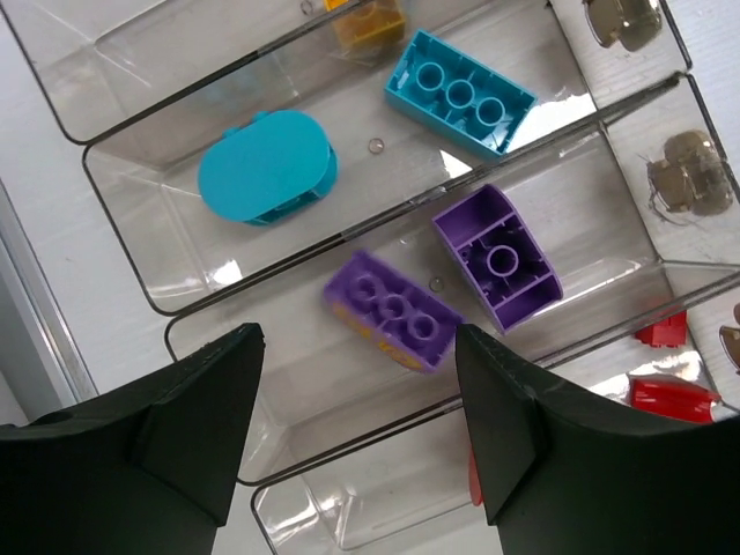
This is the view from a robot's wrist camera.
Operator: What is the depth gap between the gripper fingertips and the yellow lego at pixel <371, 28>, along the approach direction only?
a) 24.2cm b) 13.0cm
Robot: b)
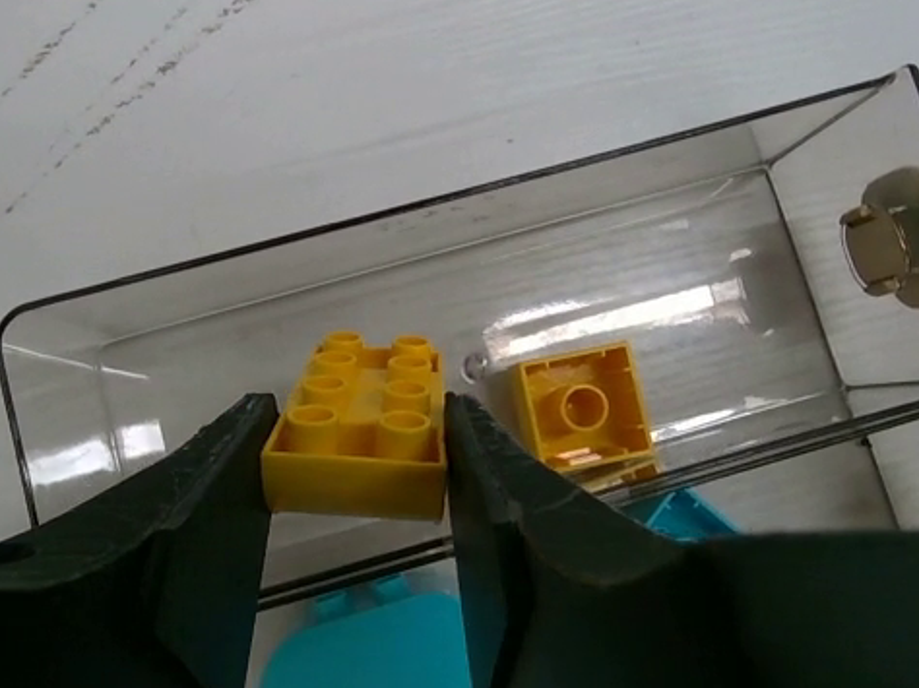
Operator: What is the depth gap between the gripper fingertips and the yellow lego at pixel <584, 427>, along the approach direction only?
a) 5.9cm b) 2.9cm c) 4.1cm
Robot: b)
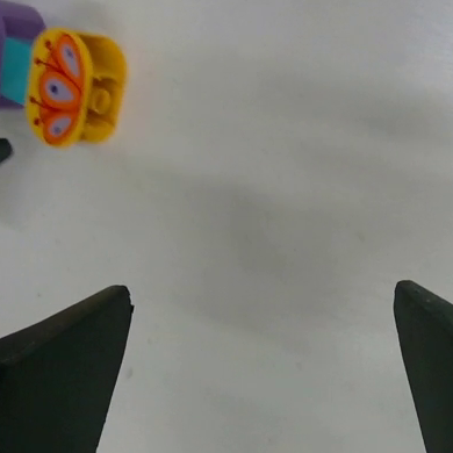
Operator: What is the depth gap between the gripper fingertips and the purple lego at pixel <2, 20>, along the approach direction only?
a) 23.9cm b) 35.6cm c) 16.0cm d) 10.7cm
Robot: c)
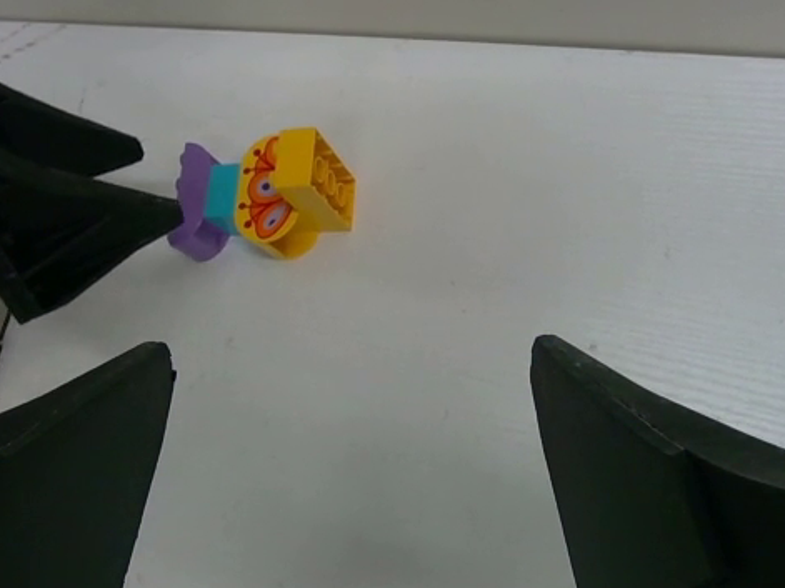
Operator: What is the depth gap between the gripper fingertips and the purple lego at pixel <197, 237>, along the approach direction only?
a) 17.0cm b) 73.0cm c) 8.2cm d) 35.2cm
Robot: a)
